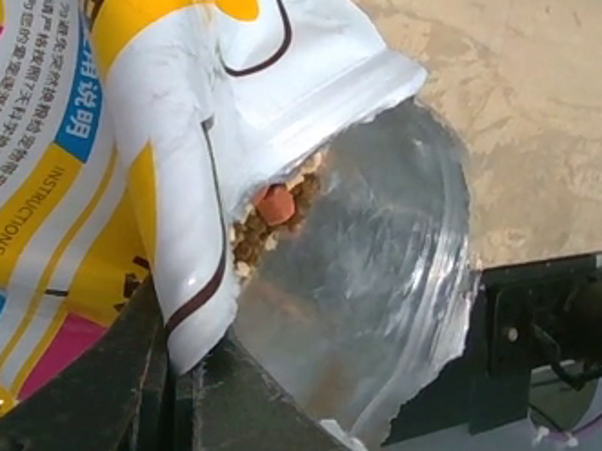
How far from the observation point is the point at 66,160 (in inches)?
6.34

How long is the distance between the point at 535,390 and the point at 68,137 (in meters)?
0.56

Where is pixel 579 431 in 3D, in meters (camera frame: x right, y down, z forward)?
(0.230, 0.171, 0.692)

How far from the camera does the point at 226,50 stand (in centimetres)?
16.2

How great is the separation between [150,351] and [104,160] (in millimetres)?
65

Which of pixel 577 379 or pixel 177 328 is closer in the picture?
pixel 177 328

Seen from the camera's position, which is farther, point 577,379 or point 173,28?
point 577,379

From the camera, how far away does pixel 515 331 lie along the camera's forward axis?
61.7 centimetres

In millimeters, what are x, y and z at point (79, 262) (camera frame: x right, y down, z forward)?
(-46, 8, 158)

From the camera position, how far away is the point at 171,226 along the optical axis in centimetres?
11.5

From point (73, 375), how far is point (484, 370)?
0.55m

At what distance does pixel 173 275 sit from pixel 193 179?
0.59 inches

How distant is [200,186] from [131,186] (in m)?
0.01

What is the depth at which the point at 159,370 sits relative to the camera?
0.319 ft

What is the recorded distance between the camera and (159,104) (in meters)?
0.12

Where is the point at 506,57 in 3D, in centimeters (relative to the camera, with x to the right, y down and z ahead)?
(14.8, -12.3, 57.4)

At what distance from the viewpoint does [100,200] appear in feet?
0.52

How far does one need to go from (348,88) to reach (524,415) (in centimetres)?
53.4

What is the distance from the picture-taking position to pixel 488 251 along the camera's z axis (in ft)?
1.97

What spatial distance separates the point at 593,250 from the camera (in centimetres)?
67.9
